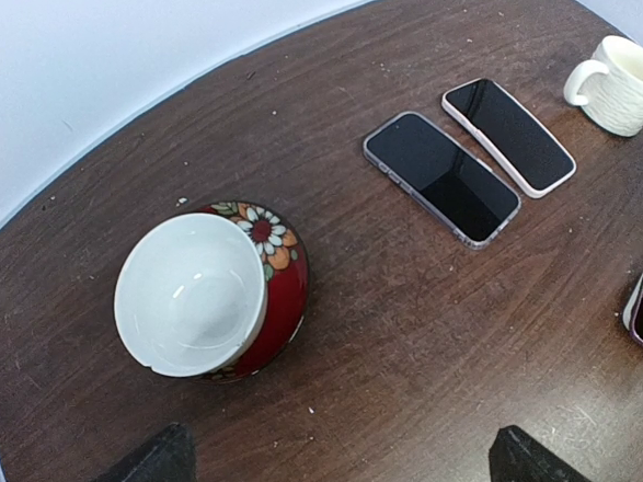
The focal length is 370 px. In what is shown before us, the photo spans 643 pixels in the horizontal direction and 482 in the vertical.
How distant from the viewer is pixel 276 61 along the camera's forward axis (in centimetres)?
43.7

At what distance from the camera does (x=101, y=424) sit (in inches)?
10.62

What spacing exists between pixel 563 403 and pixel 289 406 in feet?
0.727

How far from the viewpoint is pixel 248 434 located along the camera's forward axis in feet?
0.841

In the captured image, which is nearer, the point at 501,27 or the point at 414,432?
the point at 414,432

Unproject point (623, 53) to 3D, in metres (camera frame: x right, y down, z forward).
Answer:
(0.353, -0.231, 0.295)

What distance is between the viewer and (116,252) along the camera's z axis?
1.128 ft

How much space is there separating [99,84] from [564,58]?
2.055ft

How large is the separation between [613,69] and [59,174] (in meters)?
0.692

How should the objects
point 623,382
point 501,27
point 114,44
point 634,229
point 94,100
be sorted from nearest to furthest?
1. point 623,382
2. point 634,229
3. point 114,44
4. point 94,100
5. point 501,27

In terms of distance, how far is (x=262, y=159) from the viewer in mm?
366

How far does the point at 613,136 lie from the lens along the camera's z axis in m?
0.333

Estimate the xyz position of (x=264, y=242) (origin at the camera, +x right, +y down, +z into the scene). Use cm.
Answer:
(-4.9, 0.1, 31.4)

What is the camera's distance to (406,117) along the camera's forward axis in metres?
0.355

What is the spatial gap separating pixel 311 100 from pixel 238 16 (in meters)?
0.182

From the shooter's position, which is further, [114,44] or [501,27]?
[501,27]

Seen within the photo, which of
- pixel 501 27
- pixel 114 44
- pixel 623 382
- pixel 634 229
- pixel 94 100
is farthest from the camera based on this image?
pixel 501 27

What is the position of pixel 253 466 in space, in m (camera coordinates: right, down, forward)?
(-0.055, 0.173, 0.245)

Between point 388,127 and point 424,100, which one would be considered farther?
point 424,100

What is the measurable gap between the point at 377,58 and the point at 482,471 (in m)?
0.449

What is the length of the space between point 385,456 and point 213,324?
166 millimetres

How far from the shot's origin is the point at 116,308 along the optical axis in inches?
9.35

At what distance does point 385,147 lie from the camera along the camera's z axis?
1.124 feet
